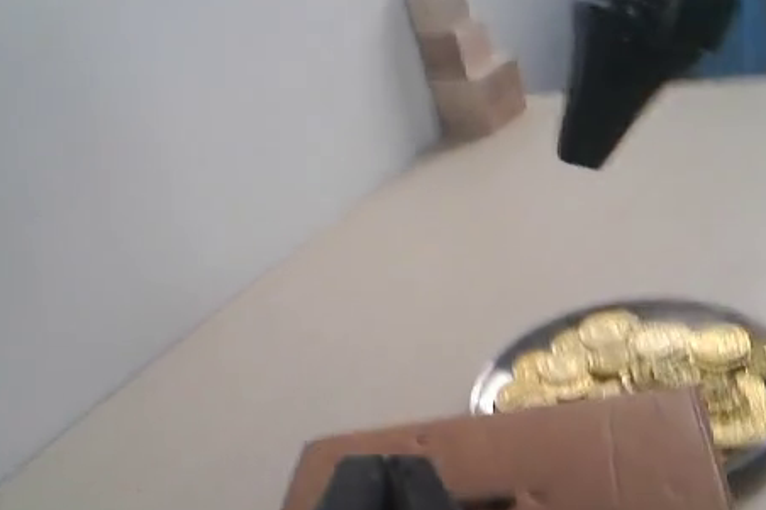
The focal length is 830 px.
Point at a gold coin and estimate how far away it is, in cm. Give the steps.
Location: (609, 327)
Edges: (580, 335), (638, 319)
Span in pixels = √((638 - 580)² + (335 - 319)²) = 60 px
True span ≈ 4.1 cm
Distance = focal length × true span / span in pixels = 830 × 4.1 / 60 = 56.7 cm
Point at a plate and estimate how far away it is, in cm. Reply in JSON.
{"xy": [695, 314], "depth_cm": 57.9}
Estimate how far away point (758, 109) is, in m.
0.869
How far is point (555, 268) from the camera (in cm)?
71.7
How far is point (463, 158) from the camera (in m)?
1.017
